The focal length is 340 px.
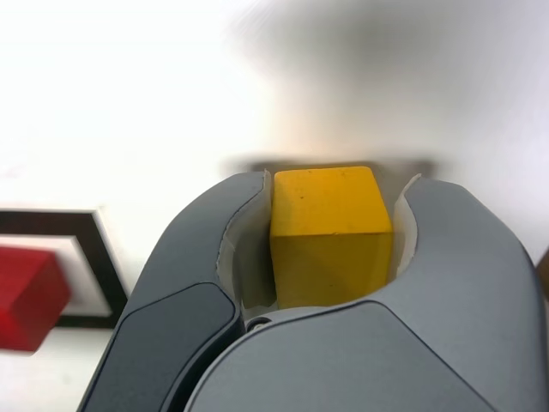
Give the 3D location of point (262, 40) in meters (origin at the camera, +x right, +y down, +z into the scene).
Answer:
(-0.003, -0.059, 0.118)

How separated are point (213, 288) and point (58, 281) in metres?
0.16

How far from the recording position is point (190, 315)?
69 mm

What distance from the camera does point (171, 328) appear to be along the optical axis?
0.07m

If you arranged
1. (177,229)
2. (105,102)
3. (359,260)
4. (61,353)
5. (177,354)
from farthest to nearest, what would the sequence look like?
1. (61,353)
2. (105,102)
3. (359,260)
4. (177,229)
5. (177,354)

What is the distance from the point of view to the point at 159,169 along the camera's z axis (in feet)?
0.50

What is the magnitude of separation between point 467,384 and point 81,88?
0.496 ft

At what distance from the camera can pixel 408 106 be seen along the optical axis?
12.9 centimetres

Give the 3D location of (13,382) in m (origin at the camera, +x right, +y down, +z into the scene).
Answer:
(-0.225, 0.153, 0.290)

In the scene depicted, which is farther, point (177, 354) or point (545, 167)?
point (545, 167)

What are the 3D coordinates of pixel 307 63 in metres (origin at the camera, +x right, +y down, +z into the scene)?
(0.013, -0.052, 0.122)

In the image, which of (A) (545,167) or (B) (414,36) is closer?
(B) (414,36)

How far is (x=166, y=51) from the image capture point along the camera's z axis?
12.1 centimetres

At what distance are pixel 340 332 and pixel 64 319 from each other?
0.779 ft

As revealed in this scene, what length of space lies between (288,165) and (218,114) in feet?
0.12

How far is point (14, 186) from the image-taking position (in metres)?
0.16

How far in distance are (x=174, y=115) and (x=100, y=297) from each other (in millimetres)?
140

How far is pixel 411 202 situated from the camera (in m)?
0.09

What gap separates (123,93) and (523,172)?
0.17 metres

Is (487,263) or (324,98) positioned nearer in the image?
(487,263)

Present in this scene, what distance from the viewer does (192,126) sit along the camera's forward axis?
0.455 ft

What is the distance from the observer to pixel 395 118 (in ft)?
0.43

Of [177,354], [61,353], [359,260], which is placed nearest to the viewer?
[177,354]
